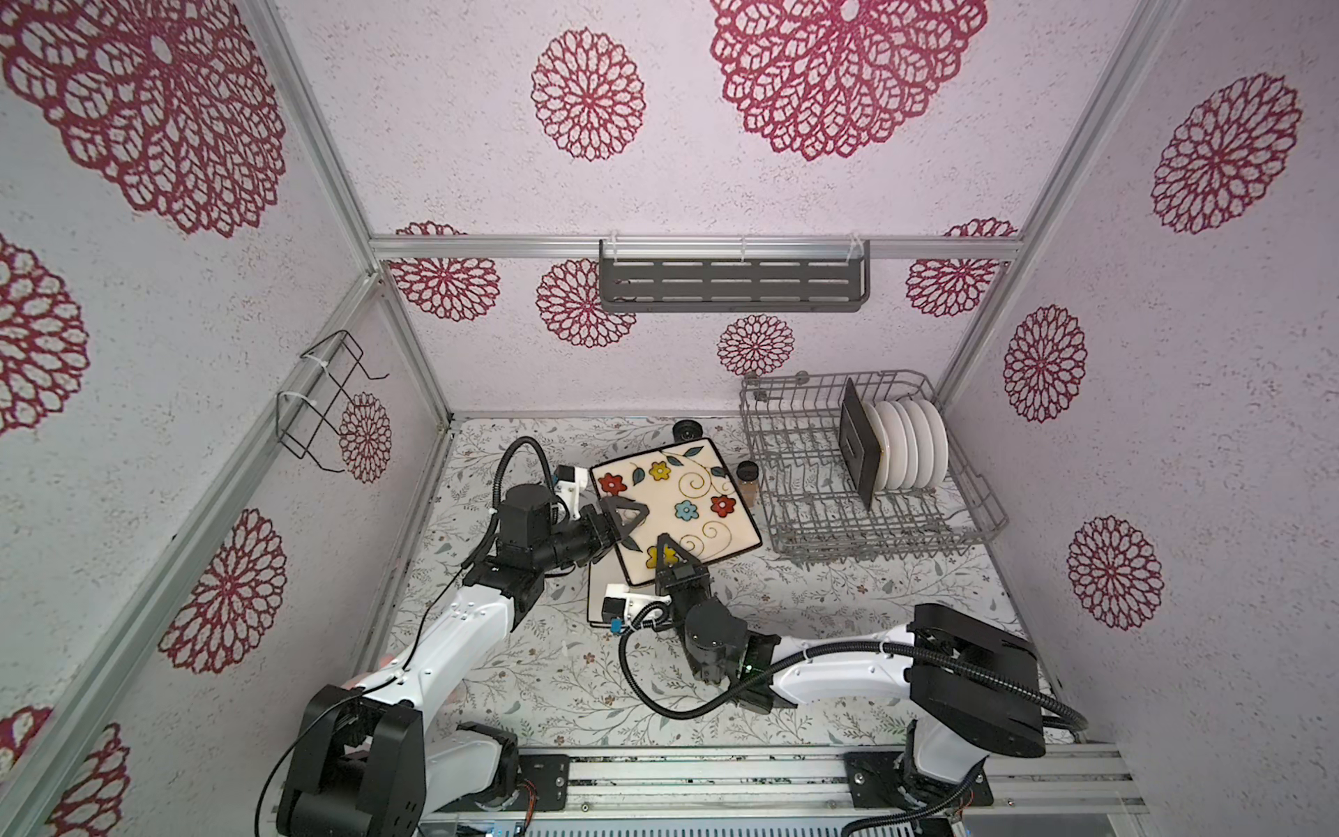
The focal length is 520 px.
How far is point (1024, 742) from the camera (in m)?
0.439
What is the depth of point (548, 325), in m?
1.098
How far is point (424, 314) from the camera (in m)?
1.062
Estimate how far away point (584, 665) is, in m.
0.865
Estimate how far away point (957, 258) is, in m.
0.991
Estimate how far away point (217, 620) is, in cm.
64.7
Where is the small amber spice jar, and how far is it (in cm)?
(747, 471), 100.1 cm
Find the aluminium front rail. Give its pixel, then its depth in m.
(531, 783), 0.746 m
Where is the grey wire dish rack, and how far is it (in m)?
(812, 508), 1.062 m
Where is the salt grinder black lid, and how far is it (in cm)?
(683, 428), 104.5 cm
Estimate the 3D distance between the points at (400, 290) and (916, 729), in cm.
114.4
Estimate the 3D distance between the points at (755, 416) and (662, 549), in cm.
57.9
